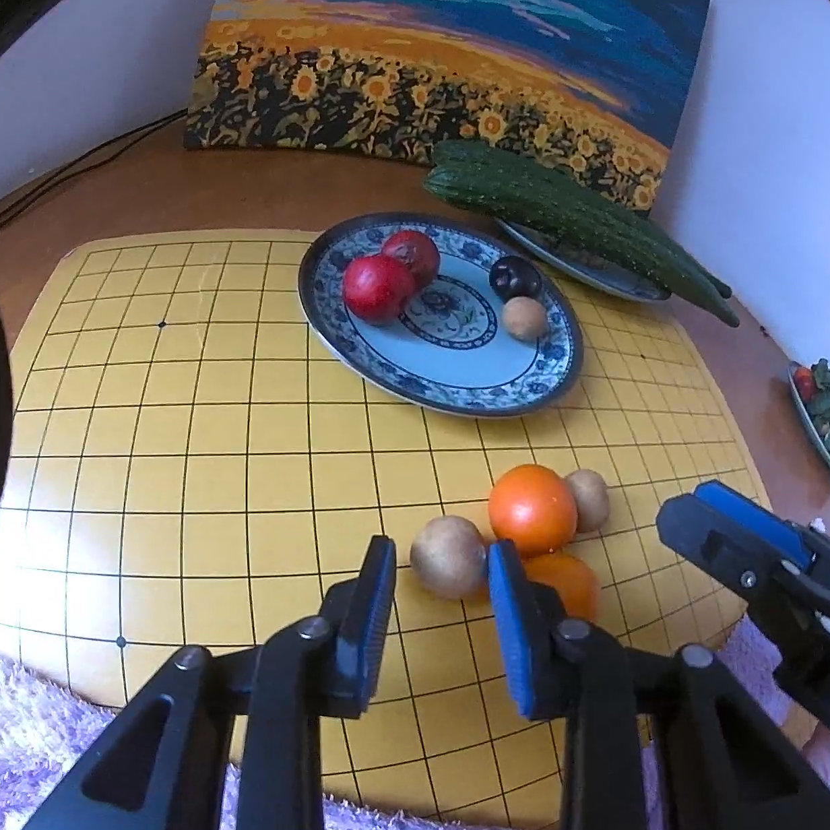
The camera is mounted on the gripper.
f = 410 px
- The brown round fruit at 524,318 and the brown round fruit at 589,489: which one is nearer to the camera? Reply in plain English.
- Closer: the brown round fruit at 589,489
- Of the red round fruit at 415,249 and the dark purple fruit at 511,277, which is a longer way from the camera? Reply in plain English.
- The dark purple fruit sits farther back.
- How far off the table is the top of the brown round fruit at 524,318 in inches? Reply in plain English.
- It reaches 1.0 inches.
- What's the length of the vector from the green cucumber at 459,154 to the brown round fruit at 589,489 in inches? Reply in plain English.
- Around 9.8 inches.
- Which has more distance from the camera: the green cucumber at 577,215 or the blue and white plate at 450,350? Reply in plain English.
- The green cucumber lies farther out.
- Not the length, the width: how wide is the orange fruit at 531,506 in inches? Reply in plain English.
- About 1.2 inches across.
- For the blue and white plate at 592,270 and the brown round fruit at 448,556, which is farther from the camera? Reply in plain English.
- Farther: the blue and white plate
